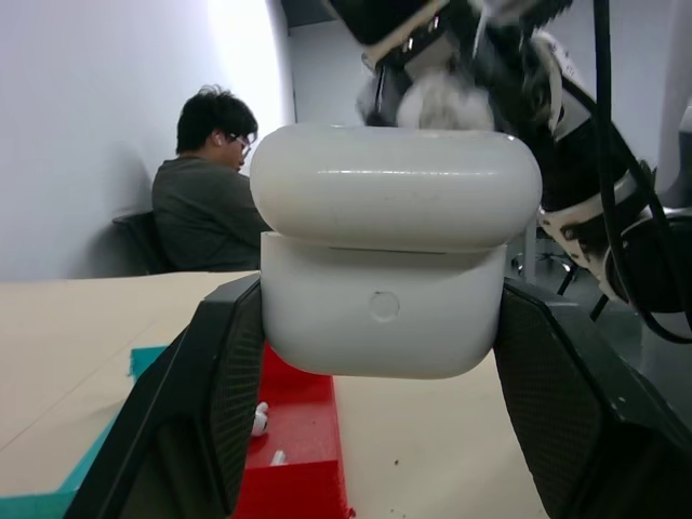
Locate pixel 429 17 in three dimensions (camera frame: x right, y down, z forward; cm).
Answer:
(3.4, -9.3, 16.1)

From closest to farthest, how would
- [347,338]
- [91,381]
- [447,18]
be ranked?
[347,338] → [447,18] → [91,381]

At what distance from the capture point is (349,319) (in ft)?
0.276

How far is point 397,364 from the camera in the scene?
0.283 ft

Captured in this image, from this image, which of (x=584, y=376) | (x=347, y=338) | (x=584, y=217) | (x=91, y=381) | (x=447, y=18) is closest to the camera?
(x=584, y=376)

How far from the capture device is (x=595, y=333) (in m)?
0.068

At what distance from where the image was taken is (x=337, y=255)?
3.32 inches

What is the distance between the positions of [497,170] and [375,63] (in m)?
0.115

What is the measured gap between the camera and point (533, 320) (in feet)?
0.254

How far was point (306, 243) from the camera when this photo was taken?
0.084m

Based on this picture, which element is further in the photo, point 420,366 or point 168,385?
point 420,366

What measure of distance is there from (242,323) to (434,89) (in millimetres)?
127

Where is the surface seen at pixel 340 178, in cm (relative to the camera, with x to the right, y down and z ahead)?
(0.0, -1.4, 7.5)

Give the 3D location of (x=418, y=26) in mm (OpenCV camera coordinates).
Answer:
(30, -91, 163)

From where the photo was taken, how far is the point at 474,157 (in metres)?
0.076

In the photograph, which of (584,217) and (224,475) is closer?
(224,475)

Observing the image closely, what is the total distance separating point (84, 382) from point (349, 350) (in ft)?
1.263

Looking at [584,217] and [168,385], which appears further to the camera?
[584,217]

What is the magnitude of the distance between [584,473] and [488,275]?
3.7 cm

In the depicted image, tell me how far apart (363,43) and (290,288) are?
0.404 feet

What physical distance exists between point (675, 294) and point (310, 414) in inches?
9.21

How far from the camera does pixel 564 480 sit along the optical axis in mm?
65

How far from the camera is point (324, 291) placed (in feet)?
0.278
